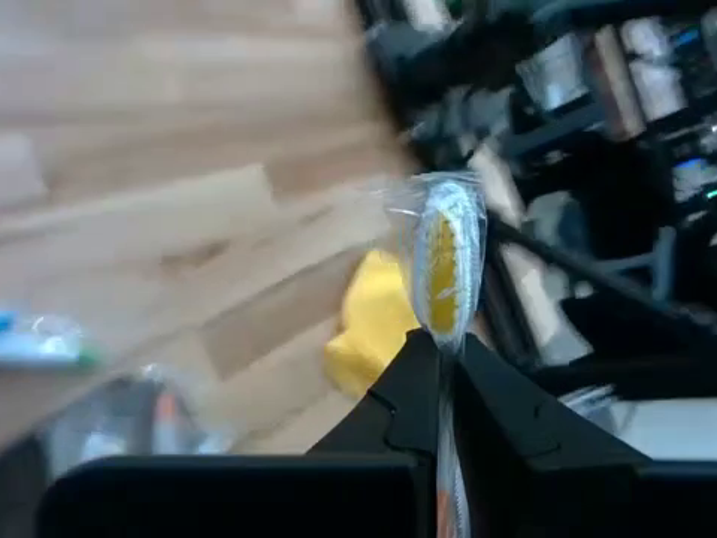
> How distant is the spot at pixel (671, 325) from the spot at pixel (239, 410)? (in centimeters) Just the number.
37.5
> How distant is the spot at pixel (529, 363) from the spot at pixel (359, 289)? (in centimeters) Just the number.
25.8
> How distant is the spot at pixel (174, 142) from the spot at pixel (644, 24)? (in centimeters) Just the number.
41.1
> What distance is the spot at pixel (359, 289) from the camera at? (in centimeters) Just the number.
40.9
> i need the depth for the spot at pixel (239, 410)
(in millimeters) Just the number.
325
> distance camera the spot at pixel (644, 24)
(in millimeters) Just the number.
414
